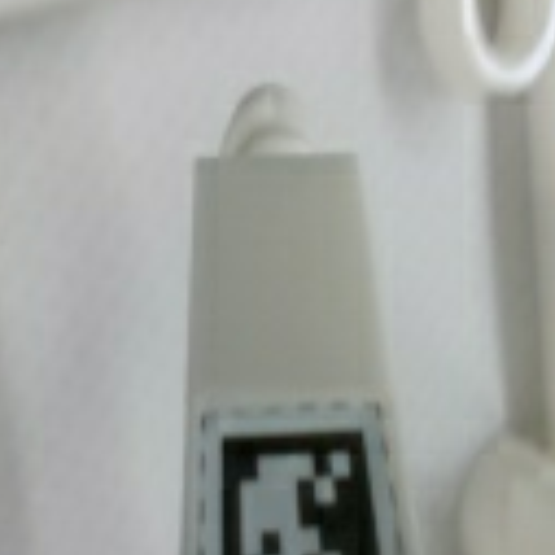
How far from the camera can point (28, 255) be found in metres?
0.20

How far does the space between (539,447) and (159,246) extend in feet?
0.47

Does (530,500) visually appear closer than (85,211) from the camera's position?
No

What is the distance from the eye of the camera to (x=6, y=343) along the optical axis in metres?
0.20

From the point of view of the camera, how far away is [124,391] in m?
0.21

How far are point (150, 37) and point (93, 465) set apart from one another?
74 mm

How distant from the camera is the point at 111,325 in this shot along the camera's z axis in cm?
20.6

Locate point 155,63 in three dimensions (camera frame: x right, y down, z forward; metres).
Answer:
(-0.037, -0.036, 0.208)

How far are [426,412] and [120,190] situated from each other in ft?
0.36

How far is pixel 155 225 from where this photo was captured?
0.685 ft

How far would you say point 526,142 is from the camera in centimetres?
24.4

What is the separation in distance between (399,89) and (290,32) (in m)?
0.04

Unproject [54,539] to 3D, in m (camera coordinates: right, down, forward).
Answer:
(-0.067, 0.044, 0.203)

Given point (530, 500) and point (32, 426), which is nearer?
point (32, 426)

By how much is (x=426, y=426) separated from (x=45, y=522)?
4.93 inches

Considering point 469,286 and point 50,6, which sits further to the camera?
point 469,286

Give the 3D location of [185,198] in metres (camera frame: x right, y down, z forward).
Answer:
(-0.028, -0.014, 0.212)

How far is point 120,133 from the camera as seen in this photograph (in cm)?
20.5

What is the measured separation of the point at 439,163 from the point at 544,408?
6.5 cm

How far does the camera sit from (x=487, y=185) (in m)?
0.24

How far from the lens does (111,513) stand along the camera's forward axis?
20.7 centimetres
